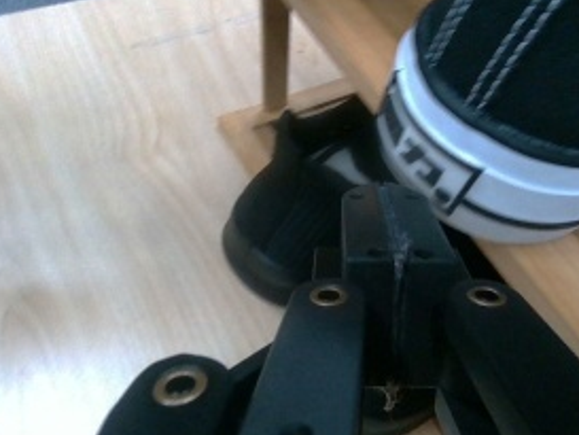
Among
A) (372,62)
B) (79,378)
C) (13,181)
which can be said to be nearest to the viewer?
(372,62)

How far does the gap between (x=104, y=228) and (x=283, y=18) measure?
18.5 centimetres

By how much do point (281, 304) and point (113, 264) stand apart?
0.377 ft

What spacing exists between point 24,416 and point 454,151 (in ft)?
0.889

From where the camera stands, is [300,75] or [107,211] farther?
[300,75]

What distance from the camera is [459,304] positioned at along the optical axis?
0.232 feet

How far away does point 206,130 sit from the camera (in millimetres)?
372

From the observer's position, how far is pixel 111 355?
0.284 metres

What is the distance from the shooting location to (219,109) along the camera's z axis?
0.383 meters

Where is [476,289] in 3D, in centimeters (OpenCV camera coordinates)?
(3.1, 1.2, 7.4)

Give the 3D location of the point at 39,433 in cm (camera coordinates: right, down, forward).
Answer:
(-13.3, 11.6, 26.3)

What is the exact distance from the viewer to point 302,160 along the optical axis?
0.664 feet

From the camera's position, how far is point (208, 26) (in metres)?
0.434

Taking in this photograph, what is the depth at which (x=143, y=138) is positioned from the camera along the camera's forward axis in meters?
0.364

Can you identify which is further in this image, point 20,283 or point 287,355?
point 20,283

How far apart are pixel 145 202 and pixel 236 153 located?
2.89 inches

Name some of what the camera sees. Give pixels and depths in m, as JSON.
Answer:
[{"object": "rack leg", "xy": [274, 45], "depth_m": 0.317}, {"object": "white sole", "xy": [520, 196], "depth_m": 0.107}]

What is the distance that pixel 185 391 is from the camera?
0.200 feet
